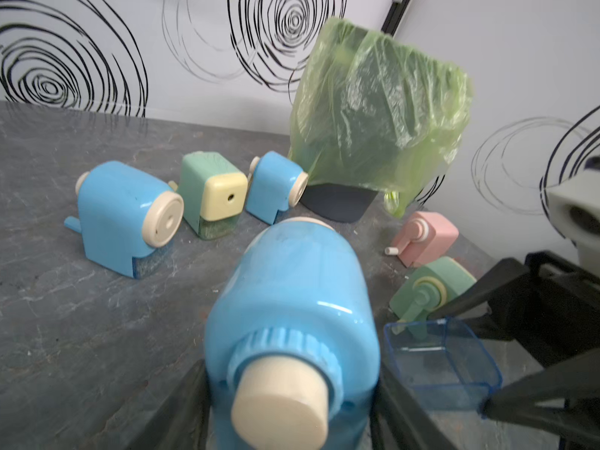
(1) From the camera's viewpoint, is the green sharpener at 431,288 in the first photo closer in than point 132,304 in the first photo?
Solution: no
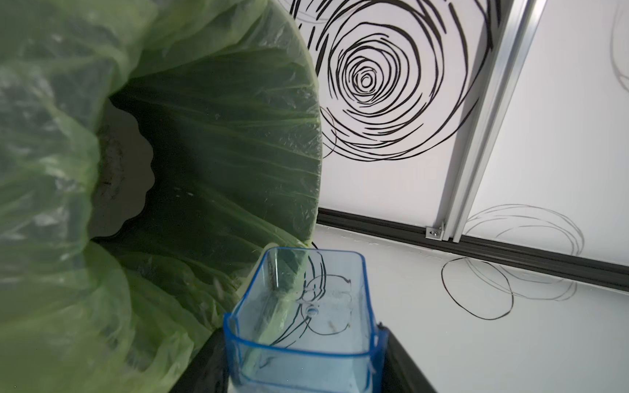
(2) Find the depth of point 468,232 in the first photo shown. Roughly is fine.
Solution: 675 millimetres
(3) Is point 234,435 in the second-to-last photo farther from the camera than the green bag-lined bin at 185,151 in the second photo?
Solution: no
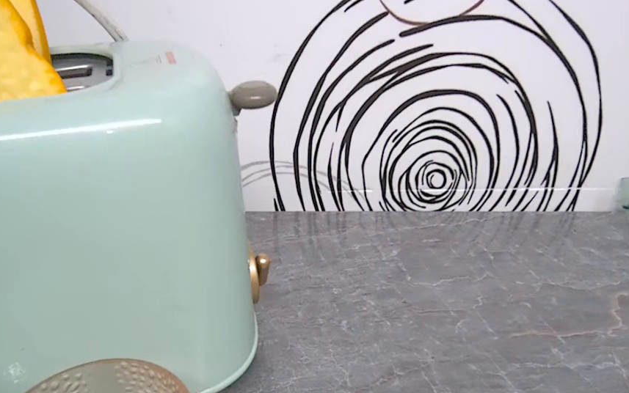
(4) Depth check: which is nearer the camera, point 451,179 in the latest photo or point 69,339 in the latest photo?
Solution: point 69,339 in the latest photo
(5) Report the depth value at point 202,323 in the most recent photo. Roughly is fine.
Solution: 238 millimetres
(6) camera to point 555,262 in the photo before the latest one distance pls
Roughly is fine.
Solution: 478 millimetres
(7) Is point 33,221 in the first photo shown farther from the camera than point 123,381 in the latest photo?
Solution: yes
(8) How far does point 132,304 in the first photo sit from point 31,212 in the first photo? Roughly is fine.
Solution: 150 millimetres
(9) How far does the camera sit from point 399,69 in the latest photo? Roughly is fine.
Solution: 476 millimetres
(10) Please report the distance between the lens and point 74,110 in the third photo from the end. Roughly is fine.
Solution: 406 millimetres
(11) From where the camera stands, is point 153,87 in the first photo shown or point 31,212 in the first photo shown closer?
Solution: point 31,212 in the first photo shown
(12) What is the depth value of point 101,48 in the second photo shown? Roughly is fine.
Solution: 63 millimetres
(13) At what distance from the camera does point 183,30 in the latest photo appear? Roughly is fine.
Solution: 459 millimetres
